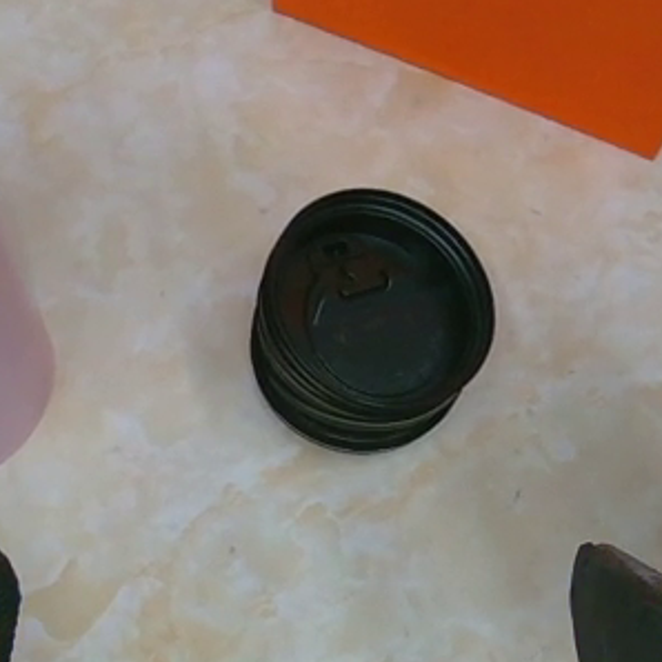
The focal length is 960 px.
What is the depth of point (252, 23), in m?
0.496
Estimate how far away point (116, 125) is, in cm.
47.0
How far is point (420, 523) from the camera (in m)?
0.402
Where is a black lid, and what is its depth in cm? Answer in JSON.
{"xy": [372, 327], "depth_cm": 38.0}
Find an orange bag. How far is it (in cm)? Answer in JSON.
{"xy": [569, 9], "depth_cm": 41.8}
